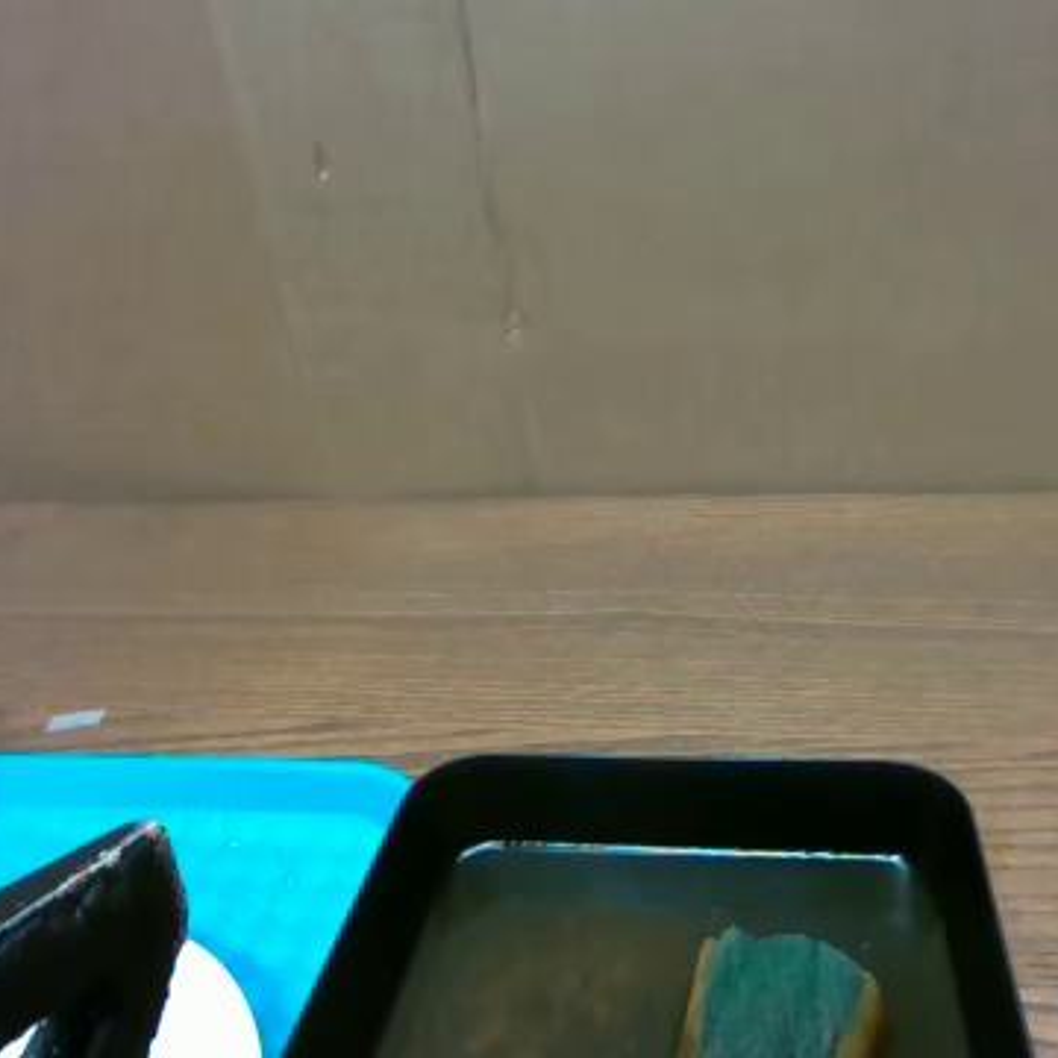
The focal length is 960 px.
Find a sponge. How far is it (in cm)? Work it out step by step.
Location: (789, 1000)
Endpoints: (692, 993), (877, 993)
Span in pixels = 877 − 692 = 185 px
Real span ≈ 5.0 cm
Distance from the camera = focal length × real span / span in pixels = 960 × 5.0 / 185 = 25.9 cm
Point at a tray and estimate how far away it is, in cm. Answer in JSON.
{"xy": [565, 868], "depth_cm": 33.7}
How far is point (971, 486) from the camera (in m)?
0.599
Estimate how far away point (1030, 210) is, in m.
0.518
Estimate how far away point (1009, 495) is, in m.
0.592
